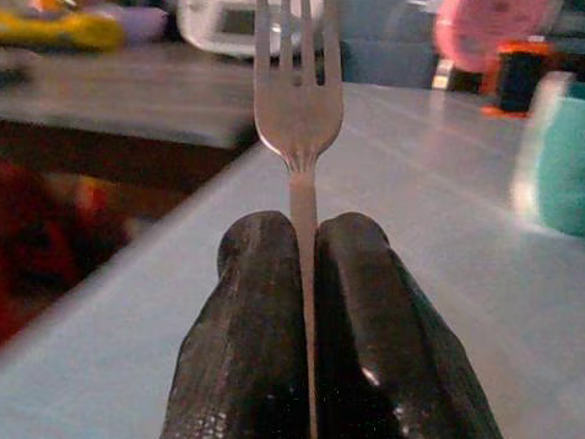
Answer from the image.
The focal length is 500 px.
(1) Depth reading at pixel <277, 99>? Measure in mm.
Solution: ~125 millimetres
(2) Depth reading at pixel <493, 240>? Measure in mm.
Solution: ~338 millimetres
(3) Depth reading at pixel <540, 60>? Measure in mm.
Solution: ~619 millimetres
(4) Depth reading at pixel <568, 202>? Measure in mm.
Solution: ~334 millimetres
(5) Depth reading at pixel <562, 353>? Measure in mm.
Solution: ~239 millimetres
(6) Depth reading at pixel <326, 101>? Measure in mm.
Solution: ~124 millimetres
